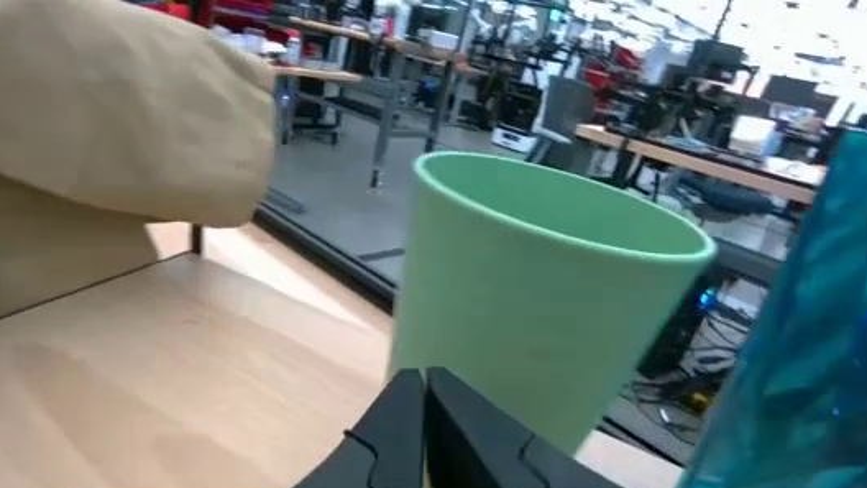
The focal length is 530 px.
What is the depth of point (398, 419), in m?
0.08
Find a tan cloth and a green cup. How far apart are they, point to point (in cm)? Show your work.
Tan cloth: at (58, 105), depth ≈ 19.9 cm
Green cup: at (554, 263), depth ≈ 12.6 cm
Offset across the image ≈ 17.5 cm
Depth offset = 19.9 − 12.6 = 7.3 cm
Distance = √(offset across the image² + depth offset²) = √(17.5² + 7.3²) = 19.0 cm
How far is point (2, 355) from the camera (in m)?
0.22
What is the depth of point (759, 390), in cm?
16.4
